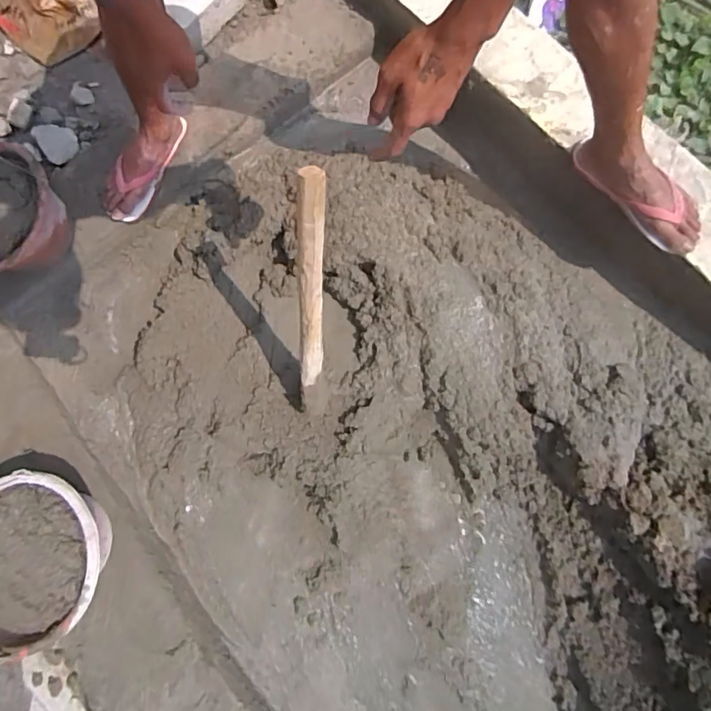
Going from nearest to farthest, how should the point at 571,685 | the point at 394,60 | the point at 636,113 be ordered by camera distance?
the point at 394,60 < the point at 636,113 < the point at 571,685

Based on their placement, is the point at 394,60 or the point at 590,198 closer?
the point at 394,60

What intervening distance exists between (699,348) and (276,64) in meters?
0.994

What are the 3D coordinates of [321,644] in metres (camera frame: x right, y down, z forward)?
(-0.071, 0.510, 1.049)

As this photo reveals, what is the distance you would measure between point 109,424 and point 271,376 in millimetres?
330

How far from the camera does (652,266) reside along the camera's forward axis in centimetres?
103.0

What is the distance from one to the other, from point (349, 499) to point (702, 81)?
1.270m

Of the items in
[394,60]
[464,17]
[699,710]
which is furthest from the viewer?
[699,710]

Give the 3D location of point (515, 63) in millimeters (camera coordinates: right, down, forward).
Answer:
(300, -559, 954)

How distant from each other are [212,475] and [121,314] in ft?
1.282

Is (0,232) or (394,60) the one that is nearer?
(394,60)

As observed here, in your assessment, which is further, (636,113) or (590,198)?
(590,198)

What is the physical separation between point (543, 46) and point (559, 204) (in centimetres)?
31.6

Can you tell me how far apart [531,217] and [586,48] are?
46.4 centimetres

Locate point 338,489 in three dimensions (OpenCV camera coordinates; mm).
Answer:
(-38, 231, 1002)

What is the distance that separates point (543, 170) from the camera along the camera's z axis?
1.117 metres

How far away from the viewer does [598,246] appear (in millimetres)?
1087

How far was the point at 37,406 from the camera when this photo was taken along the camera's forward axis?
974mm

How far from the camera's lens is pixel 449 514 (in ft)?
3.562

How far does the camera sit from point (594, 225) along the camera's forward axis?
1.089 meters

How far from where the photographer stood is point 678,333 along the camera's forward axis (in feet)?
3.384

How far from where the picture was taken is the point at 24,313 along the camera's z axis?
1.007 m

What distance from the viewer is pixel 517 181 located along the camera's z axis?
1131 mm
